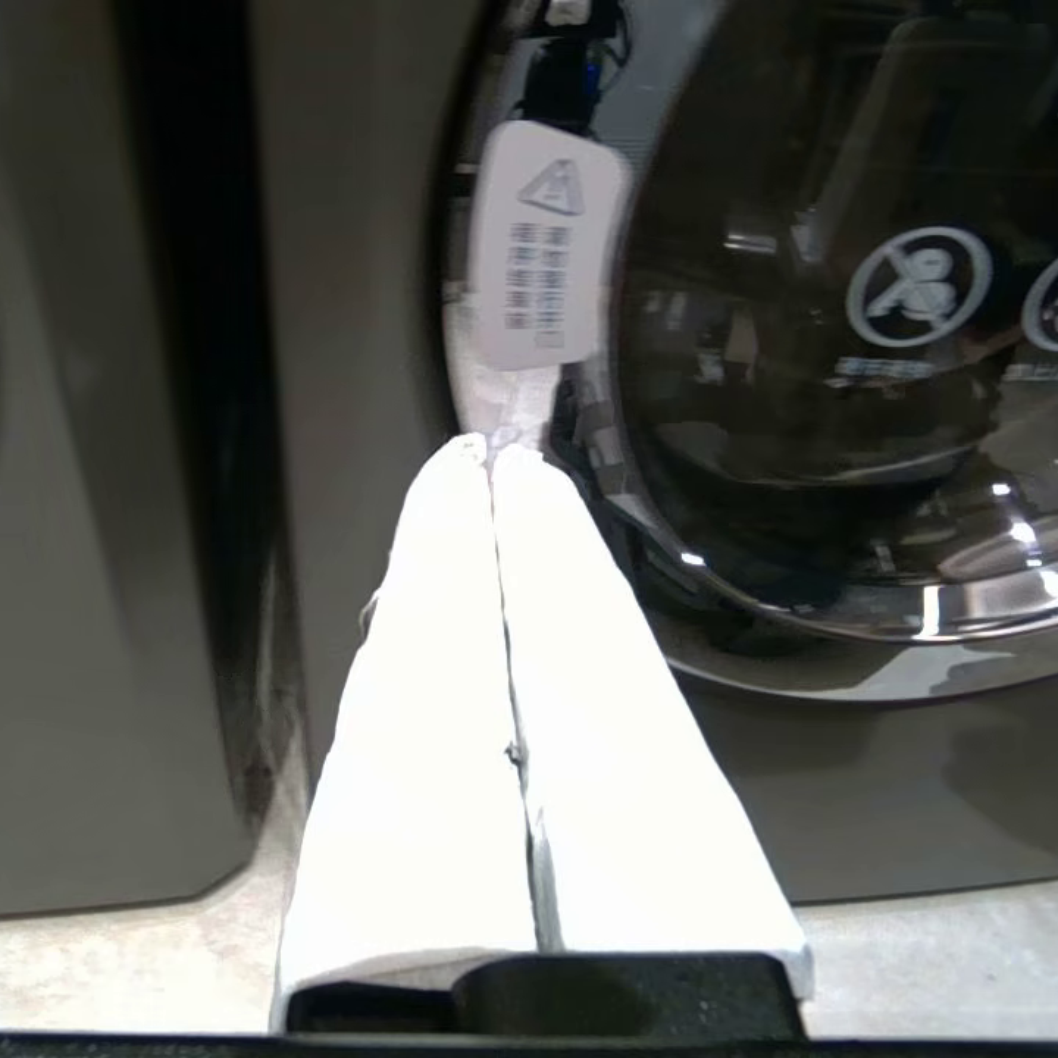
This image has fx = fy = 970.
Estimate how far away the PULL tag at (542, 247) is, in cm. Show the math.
Physical span: about 9.2 cm
Opposite edges: (525, 367), (560, 132)
Span in pixels = sqrt((560 - 525)^2 + (367 - 132)^2) = 238 px
Distance from the camera = focal length * physical span / span in pixels = 970 * 9.2 / 238 = 37.5 cm
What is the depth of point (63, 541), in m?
0.479
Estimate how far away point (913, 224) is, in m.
0.374
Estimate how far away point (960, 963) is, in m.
0.743
